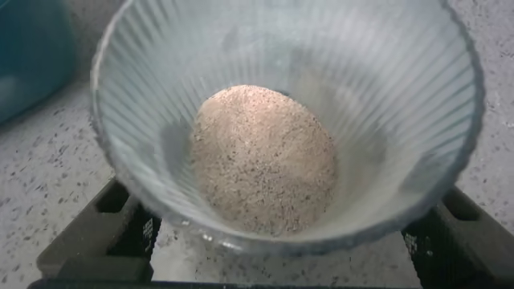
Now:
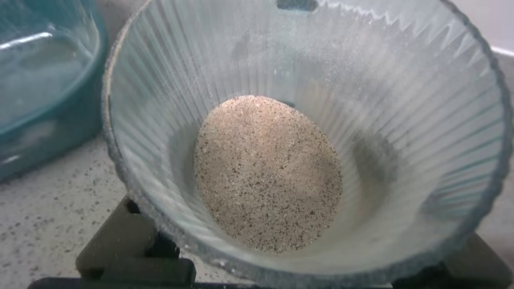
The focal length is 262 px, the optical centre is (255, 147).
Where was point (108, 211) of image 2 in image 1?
[80, 186]
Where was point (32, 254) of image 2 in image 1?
out of view
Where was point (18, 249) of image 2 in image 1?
out of view
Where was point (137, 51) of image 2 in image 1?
moved
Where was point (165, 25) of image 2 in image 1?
moved
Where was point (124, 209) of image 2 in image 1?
on the gripper
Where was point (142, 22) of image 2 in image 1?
moved
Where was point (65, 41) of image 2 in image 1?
out of view
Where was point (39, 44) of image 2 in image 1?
out of view
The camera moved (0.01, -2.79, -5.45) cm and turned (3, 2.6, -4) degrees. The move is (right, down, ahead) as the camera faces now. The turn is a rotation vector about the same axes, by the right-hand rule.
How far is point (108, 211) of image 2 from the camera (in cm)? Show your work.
In image 1: (80, 186)
Lens distortion: small
With the camera's turn undone = (80, 186) rotated by (-3, -2.6, 4) degrees = (58, 188)
Parallax in x = 58 - 108 = -50 px
Pixels from centre = 58 - 255 = -197 px
Depth = (focal length · move right - pixels from centre · move ahead) / parallax = (262 · 0.01 - (-197) · (-5.45)) / (-50) = (2.62 - 1073.65) / (-50) = -1071.03 / (-50) = 21.4 cm
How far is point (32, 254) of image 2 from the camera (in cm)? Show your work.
In image 1: out of view, so can't triangulate
Estimated depth ≈ 19.2 cm
